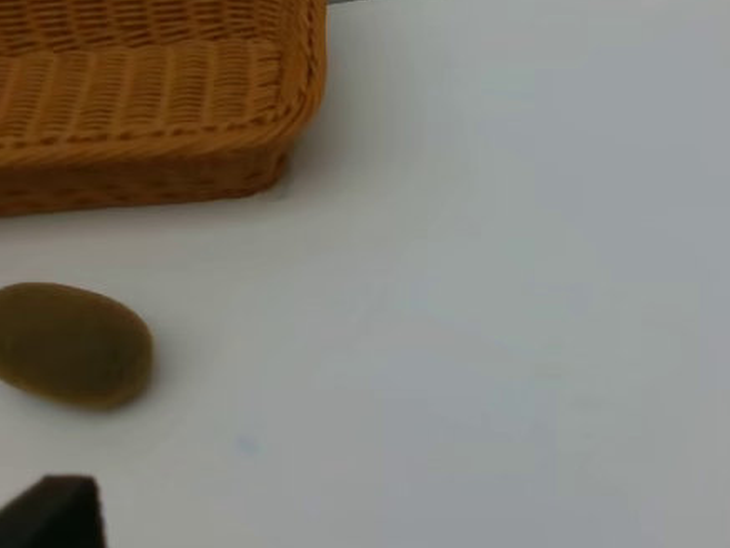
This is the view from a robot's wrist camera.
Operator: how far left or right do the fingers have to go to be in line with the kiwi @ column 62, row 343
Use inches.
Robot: 6.2 inches to the left
